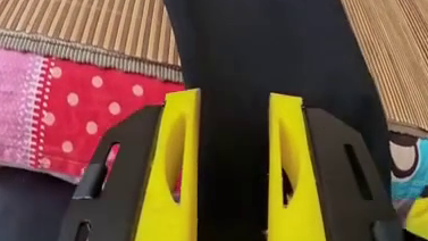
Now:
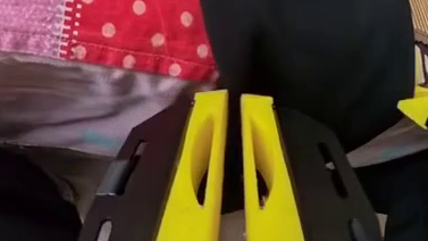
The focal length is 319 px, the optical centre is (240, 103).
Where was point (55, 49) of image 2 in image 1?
[25, 160]
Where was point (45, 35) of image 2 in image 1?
[17, 149]
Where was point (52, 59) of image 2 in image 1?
[24, 166]
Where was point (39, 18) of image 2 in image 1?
[11, 136]
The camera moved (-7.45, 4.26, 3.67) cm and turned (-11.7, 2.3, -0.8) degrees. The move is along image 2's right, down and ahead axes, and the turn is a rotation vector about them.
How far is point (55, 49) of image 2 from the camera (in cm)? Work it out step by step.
Same point in image 1: (25, 160)
Lens distortion: too large to triangulate
Estimated depth ≈ 23.8 cm
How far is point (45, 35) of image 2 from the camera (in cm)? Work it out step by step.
Same point in image 1: (17, 149)
Lens distortion: too large to triangulate
Estimated depth ≈ 22.9 cm
